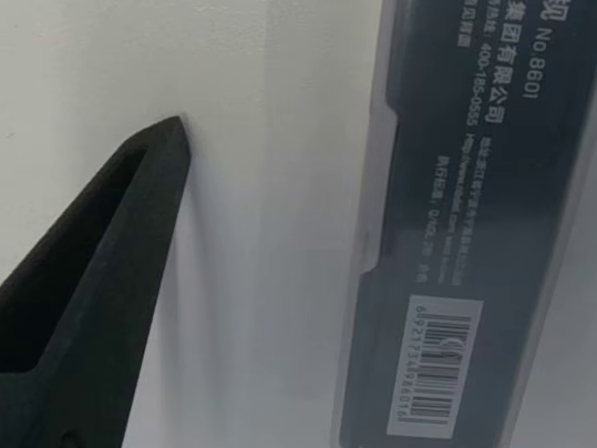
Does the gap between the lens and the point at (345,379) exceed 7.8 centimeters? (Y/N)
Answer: Y
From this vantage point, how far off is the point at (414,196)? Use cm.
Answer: 11.9 centimeters, roughly.
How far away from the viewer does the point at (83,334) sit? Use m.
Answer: Estimated at 0.085 meters.
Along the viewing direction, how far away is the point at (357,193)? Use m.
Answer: Depth: 0.137 meters.
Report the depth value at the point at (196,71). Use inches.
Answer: Estimated at 5.1 inches.
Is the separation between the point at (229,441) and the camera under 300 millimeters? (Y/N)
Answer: Y
